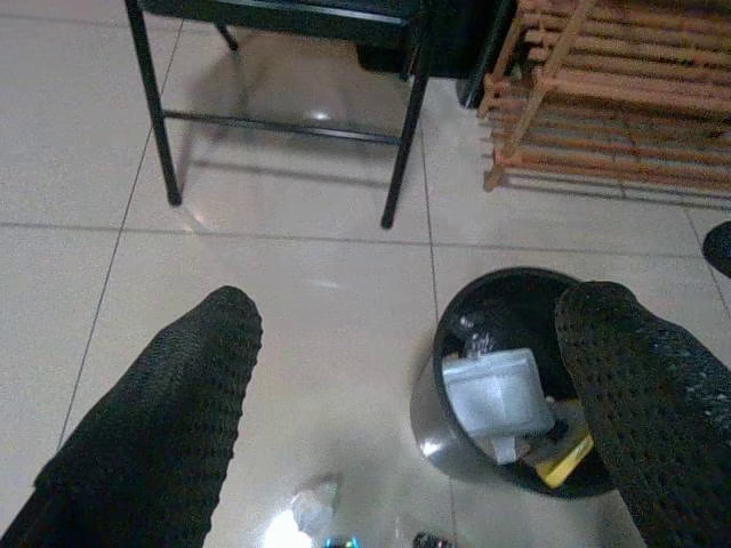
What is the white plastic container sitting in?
a round black bin
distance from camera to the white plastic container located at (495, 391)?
approx. 63.5 centimeters
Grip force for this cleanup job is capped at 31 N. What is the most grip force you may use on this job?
31 N
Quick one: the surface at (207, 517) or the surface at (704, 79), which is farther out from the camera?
the surface at (704, 79)
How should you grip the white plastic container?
gently, so it isn't crushed
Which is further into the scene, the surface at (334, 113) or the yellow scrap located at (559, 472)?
the surface at (334, 113)
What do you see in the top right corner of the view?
a slatted wooden rack
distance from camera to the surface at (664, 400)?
approx. 6.5 centimeters
